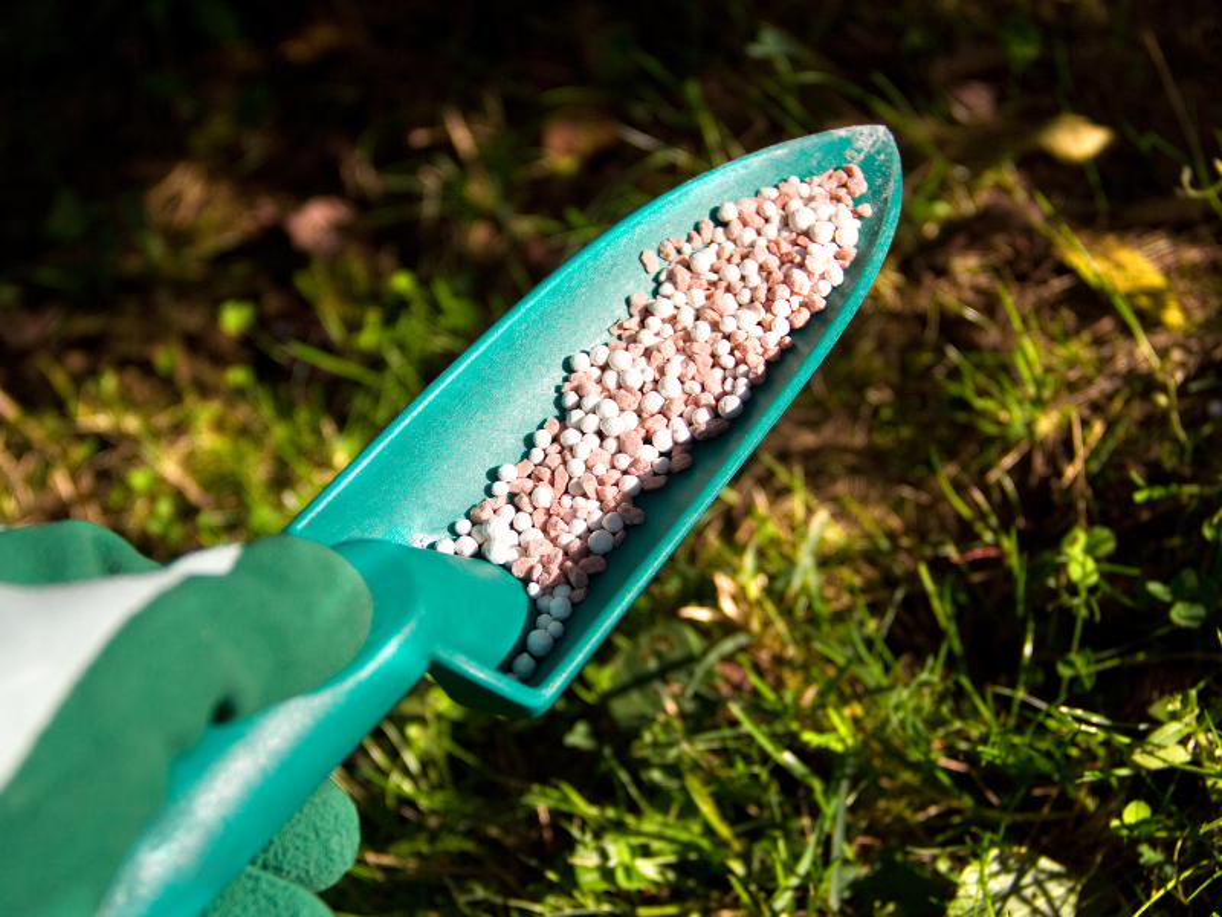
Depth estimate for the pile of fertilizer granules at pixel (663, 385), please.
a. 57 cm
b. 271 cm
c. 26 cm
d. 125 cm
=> c
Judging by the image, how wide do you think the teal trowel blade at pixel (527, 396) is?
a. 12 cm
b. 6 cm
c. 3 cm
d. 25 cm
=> b
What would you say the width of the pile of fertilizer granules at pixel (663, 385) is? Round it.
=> 3 cm.
